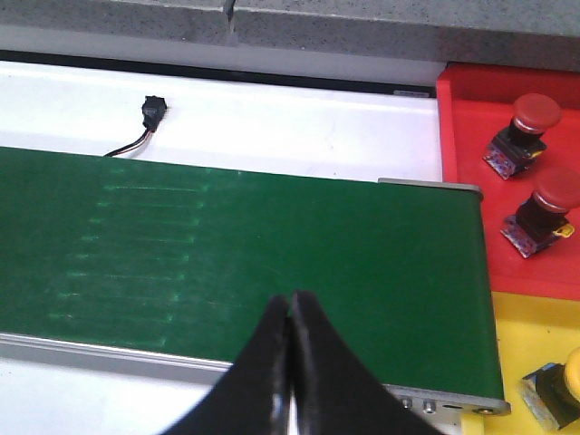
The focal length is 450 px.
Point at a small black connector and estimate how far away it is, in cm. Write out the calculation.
Pixel: (154, 108)
Opposite edges: (146, 127), (158, 97)
Span in pixels = sqrt((158 - 146)**2 + (127 - 97)**2) = 32 px
True span ~ 3.6 cm
Depth = focal length * true span / span in pixels = 450 * 3.6 / 32 = 50.6 cm
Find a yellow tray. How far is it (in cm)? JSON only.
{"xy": [538, 328], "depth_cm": 34.5}
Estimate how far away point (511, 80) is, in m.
0.45
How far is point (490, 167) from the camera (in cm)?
43.1
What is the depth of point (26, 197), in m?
0.34
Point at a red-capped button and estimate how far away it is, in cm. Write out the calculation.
Pixel: (538, 112)
Opposite edges: (522, 96), (552, 126)
Span in pixels = sqrt((552 - 522)**2 + (126 - 96)**2) = 42 px
True span ~ 3.5 cm
Depth = focal length * true span / span in pixels = 450 * 3.5 / 42 = 37.5 cm
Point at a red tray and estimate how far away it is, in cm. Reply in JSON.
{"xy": [476, 94], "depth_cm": 46.9}
